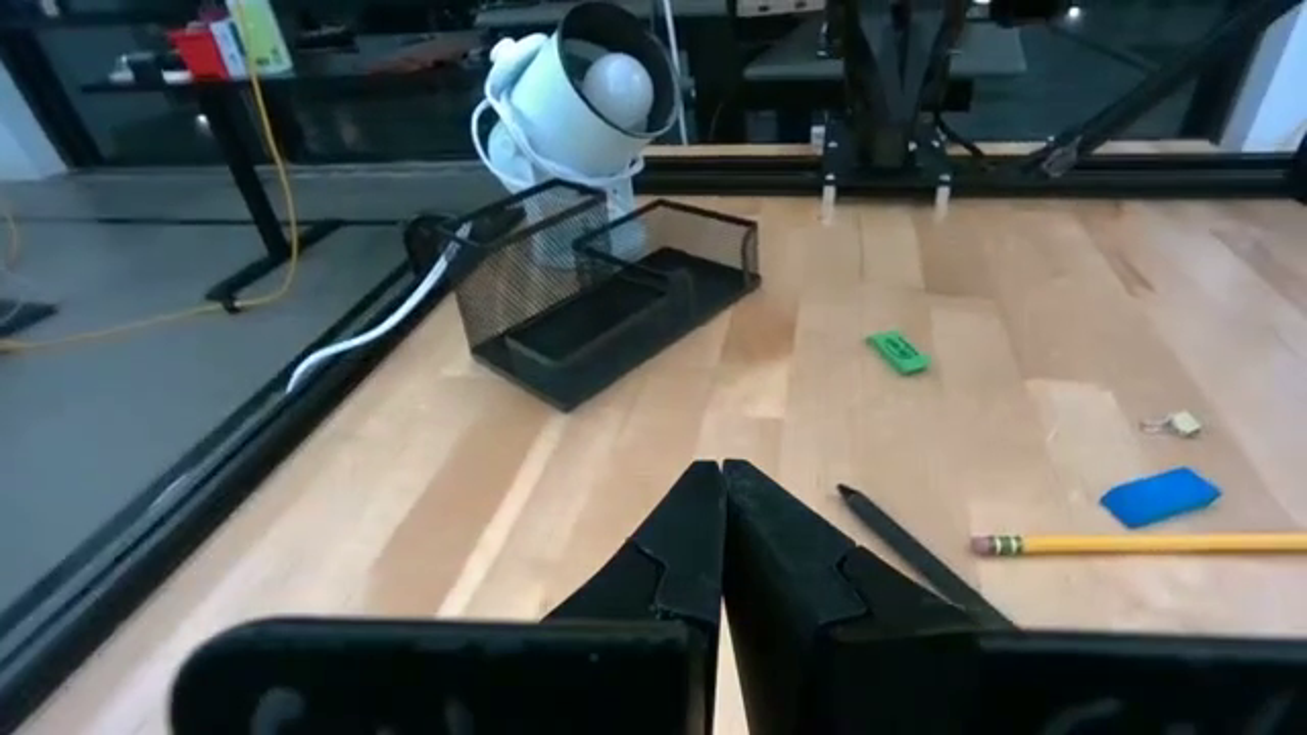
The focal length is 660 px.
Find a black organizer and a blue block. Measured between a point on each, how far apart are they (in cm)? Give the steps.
Black organizer: pixel (583, 288), depth ≈ 49.0 cm
Blue block: pixel (1154, 499), depth ≈ 31.2 cm
Gap across the image ≈ 31.8 cm
Depth gap = 49.0 − 31.2 = 17.8 cm
Total distance = √(gap across the image² + depth gap²) = √(31.8² + 17.8²) = 36.4 cm
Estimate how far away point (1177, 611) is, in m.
0.27
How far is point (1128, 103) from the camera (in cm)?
57.2
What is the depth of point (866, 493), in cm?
33.7
